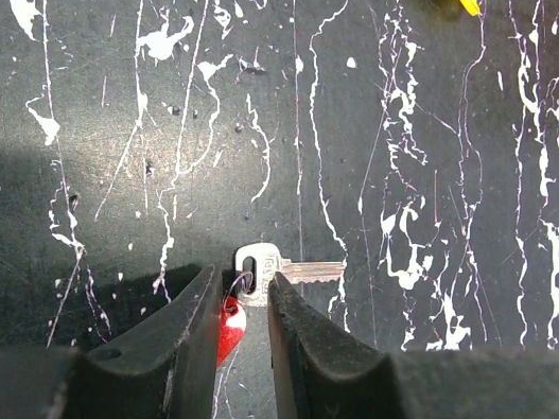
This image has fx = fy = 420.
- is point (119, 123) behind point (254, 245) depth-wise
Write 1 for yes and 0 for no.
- 0
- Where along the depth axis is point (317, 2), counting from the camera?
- 173 millimeters
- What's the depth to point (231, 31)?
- 154 millimeters
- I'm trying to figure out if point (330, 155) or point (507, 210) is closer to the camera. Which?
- point (330, 155)
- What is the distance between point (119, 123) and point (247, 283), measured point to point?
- 75 millimeters
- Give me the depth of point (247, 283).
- 161 millimeters
